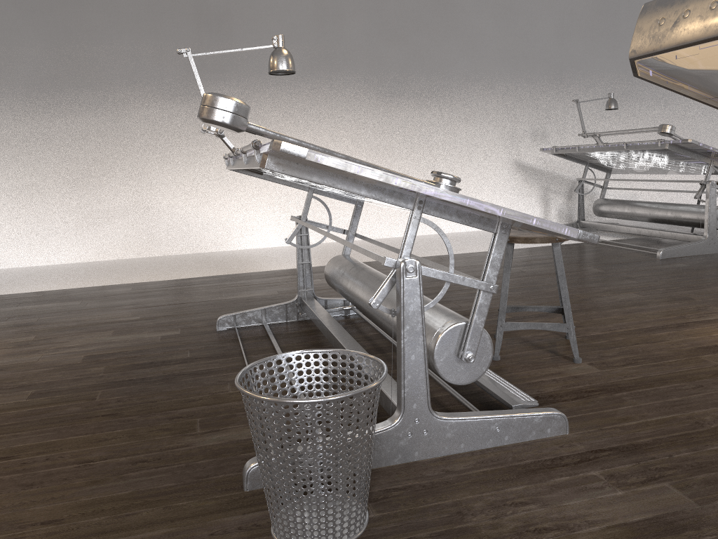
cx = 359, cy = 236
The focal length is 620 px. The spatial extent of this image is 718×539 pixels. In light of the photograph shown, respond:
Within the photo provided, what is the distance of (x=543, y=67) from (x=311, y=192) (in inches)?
197

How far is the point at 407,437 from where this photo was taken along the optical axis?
1753 millimetres

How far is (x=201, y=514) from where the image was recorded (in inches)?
61.0

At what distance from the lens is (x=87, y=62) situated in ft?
19.7

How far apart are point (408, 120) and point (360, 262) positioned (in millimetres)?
4158

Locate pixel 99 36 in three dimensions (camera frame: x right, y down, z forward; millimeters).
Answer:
(-2514, -1941, 6026)

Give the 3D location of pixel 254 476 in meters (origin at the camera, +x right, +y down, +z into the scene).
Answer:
(-0.28, 0.63, 1.65)

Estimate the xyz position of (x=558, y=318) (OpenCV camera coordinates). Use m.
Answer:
(1.03, 0.42, 3.22)

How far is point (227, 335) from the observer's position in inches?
126

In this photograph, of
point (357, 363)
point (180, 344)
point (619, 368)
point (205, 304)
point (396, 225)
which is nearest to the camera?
point (357, 363)

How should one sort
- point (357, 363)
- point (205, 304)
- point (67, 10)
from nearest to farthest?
point (357, 363), point (205, 304), point (67, 10)

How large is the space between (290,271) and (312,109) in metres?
2.28

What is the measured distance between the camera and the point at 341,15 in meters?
6.62

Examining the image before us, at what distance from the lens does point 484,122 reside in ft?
23.5

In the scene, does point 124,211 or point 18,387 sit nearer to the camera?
point 18,387

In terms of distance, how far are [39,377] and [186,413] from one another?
0.89 metres

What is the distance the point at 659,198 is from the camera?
26.0ft

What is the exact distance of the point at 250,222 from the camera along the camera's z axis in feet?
21.6

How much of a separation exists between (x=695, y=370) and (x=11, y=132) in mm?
5985

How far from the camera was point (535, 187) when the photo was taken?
7.43 m

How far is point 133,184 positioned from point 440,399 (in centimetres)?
490

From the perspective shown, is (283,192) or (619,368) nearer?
(619,368)

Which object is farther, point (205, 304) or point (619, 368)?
point (205, 304)
